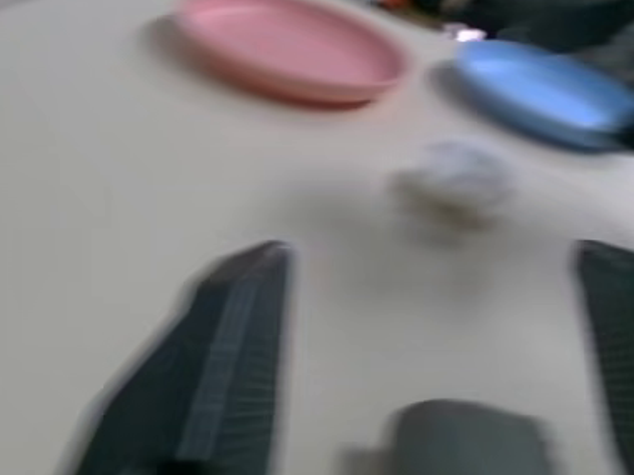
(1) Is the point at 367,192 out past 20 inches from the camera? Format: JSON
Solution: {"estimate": false}
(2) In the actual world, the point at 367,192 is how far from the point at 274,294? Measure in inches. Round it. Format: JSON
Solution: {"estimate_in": 12}
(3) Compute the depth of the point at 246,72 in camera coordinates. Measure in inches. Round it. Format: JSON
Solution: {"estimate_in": 18}
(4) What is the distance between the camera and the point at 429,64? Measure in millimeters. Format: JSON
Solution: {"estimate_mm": 629}
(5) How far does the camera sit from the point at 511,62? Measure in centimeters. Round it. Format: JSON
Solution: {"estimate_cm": 66}
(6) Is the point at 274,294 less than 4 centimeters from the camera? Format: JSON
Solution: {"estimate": false}
